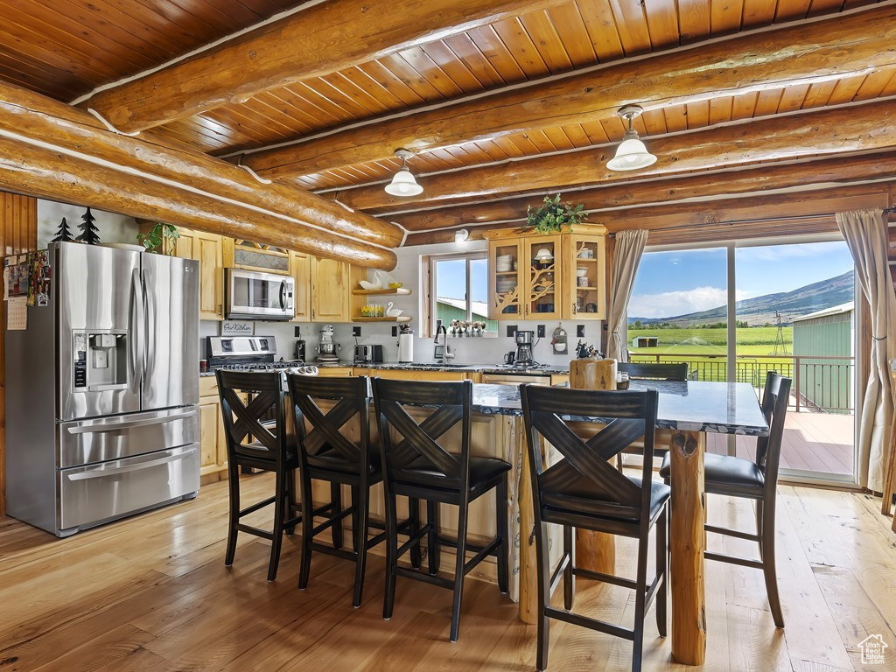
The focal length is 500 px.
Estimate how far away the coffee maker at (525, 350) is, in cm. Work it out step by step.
Edges: (524, 330), (524, 366)
Physical size ≈ 38.0 cm
Apparent size = 366 - 330 = 36 px
Distance = focal length * physical size / apparent size = 500 * 38.0 / 36 = 527.8 cm
